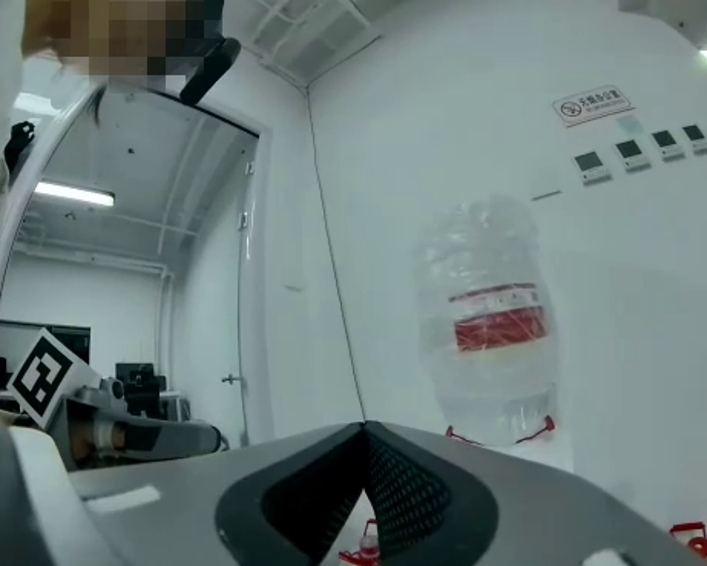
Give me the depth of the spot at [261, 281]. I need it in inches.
Approximately 37.9 inches.

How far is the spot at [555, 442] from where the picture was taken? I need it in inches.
Somewhere near 11.4 inches.

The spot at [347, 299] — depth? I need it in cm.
Estimated at 90.5 centimeters.

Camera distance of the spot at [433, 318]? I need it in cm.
Maybe 42.4 centimeters.

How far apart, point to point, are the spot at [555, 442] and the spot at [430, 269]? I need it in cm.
Best guess: 43.3 centimeters.

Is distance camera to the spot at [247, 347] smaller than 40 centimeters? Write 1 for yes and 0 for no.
0

